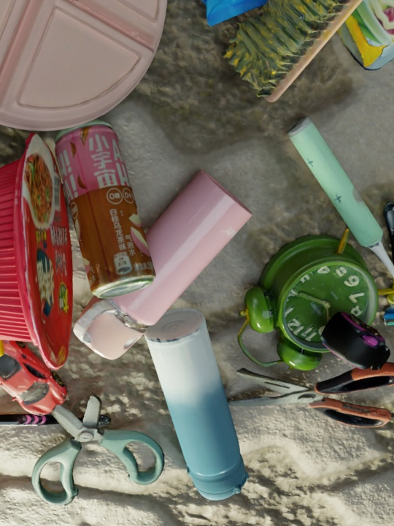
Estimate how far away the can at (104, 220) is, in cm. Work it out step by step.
Edge pixels: (80, 125), (126, 293)
Real size across the line of sight ≈ 15.1 cm
Size in the image = √((126 − 80)² + (293 − 125)²) = 174 px
Focal length ≈ 670 px
Depth = focal length × real size ÷ size in the image = 670 × 15.1 ÷ 174 = 58.1 cm
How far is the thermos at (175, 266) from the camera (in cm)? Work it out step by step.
Edge pixels: (227, 191), (89, 348)
Real size across the line of sight ≈ 19.8 cm
Size in the image = √((227 − 89)² + (348 − 191)²) = 209 px
Depth = focal length × real size ÷ size in the image = 670 × 19.8 ÷ 209 = 63.5 cm
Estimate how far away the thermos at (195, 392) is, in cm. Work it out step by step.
Edge pixels: (169, 311), (228, 498)
Real size across the line of sight ≈ 20.8 cm
Size in the image = √((228 − 169)² + (498 − 311)²) = 196 px
Depth = focal length × real size ÷ size in the image = 670 × 20.8 ÷ 196 = 71.1 cm
